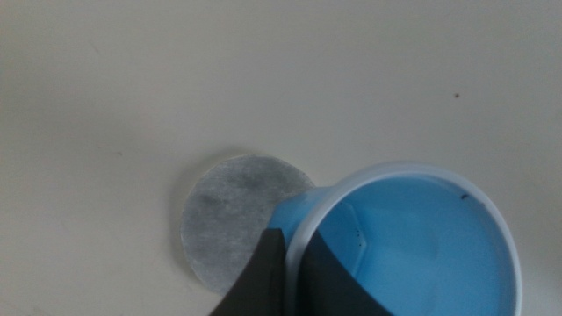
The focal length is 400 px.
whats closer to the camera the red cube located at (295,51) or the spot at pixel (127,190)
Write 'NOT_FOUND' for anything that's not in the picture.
NOT_FOUND
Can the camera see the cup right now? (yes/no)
yes
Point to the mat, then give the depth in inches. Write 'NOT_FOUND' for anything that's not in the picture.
(227,215), 9.6 in
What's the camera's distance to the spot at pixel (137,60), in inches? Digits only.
9.6
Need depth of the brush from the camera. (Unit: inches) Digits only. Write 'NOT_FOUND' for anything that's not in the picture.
NOT_FOUND
